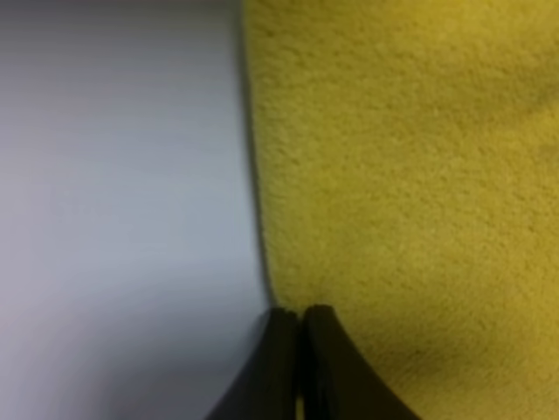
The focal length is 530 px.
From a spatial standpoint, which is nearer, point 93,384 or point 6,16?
point 6,16

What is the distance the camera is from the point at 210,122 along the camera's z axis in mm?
116

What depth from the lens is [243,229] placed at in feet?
0.400

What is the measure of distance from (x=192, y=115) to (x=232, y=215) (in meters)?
0.024

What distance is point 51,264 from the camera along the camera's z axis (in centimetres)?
11.9

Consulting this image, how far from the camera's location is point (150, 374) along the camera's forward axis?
12.9cm

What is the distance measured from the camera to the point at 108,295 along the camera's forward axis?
4.81 inches

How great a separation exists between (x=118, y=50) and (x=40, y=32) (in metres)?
0.015

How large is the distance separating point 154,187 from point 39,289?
0.034 m

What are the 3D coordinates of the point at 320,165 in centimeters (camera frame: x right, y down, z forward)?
(0.8, -1.0, 11.4)

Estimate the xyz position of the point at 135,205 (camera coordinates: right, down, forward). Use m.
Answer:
(-0.032, -0.001, 0.119)

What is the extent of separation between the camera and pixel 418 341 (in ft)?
0.414

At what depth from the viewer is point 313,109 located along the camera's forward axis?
11.1 centimetres

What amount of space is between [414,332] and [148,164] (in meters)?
0.072

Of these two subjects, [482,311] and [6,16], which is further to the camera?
[482,311]

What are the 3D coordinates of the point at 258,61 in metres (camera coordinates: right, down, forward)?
(-0.005, -0.030, 0.109)

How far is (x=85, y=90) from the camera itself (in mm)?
111

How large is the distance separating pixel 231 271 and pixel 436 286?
0.155 feet

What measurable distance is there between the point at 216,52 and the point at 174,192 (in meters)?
0.032

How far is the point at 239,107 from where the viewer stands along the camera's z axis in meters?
0.114
